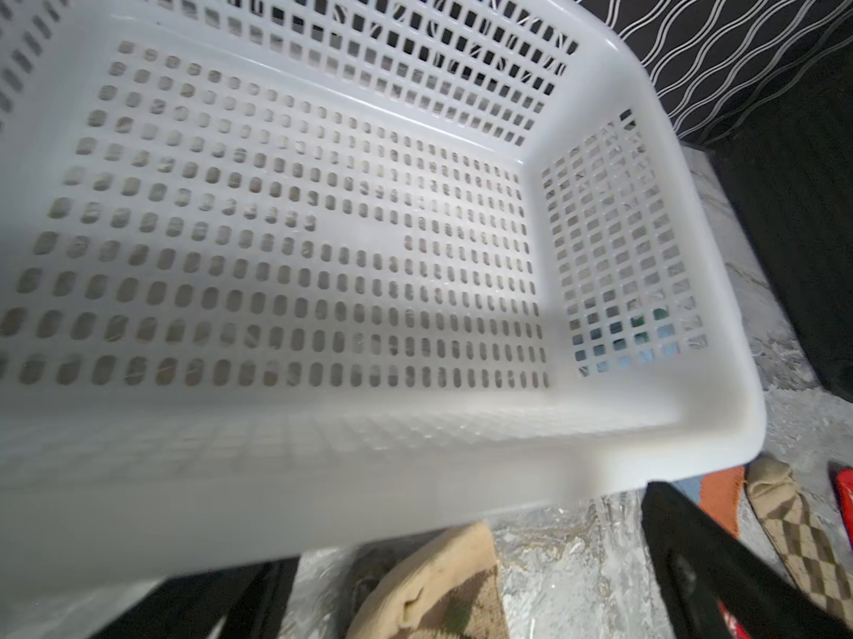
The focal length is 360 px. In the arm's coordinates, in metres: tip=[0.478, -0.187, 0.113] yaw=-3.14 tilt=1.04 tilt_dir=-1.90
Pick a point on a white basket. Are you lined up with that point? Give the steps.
White basket: at (354, 304)
Spot straight below the gripper: (478, 506)
Gap right in the picture ≈ -0.028 m
Gap up in the picture ≈ 0.090 m
Picture right, in the arm's axes = (cos(yaw), sin(yaw)) = (cos(-3.14), sin(-3.14)) = (-1.000, -0.002)
Picture up, in the arm's axes = (-sin(yaw), cos(yaw)) = (0.002, -1.000)
Move = gap right × picture right + gap up × picture up = -0.028 × (-1.000, -0.002) + 0.090 × (0.002, -1.000) = (0.028, -0.090) m
Target = tip + move = (0.478, -0.187) + (0.028, -0.090) = (0.506, -0.277) m
Distance to move = √(0.028² + (-0.090)²) = 0.094 m
Lined up (within 0.02 m)? 0.094 ≥ 0.02, so no
